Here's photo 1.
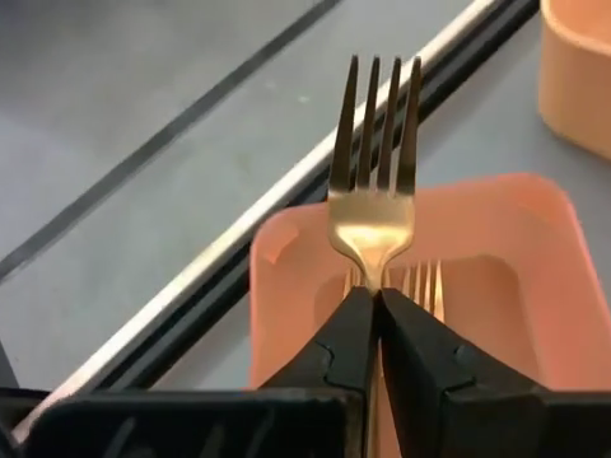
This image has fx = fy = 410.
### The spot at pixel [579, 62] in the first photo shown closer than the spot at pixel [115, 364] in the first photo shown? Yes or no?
yes

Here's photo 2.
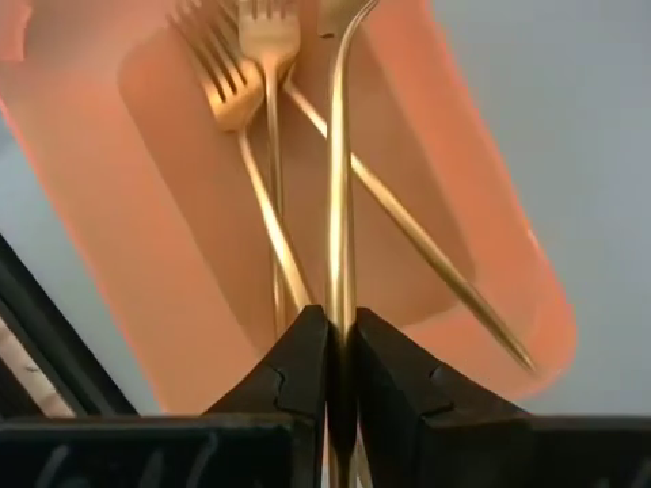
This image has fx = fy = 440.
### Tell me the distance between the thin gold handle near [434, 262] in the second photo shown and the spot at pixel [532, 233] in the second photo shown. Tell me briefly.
0.042 m or so.

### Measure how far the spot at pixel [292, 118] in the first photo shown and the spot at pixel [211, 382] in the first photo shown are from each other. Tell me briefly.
roughly 1.278 m

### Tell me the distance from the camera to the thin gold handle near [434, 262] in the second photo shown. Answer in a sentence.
It's 0.184 m away.

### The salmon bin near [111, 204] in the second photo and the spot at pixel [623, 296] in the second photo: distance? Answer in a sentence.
It's about 0.220 m.

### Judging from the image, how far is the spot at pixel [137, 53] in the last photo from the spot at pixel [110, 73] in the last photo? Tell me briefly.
Close to 0.015 m.

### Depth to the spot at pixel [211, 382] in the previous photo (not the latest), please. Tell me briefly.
0.221 m, roughly.

